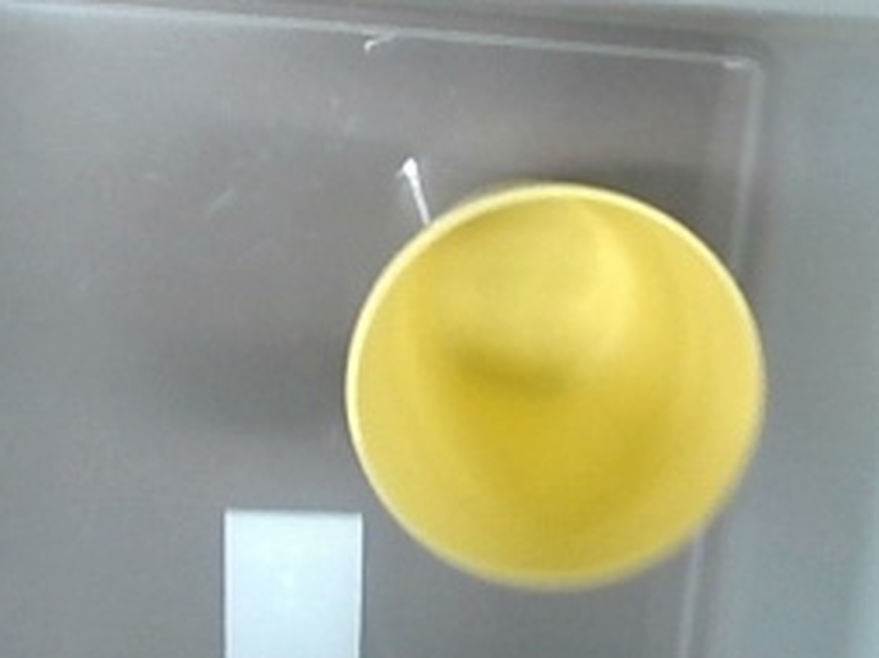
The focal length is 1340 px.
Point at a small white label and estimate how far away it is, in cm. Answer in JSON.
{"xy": [294, 566], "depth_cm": 34.3}
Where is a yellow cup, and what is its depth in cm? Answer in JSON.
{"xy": [553, 387], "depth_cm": 32.5}
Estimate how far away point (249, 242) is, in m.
0.325
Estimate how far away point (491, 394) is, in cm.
32.2
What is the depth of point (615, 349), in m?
0.319
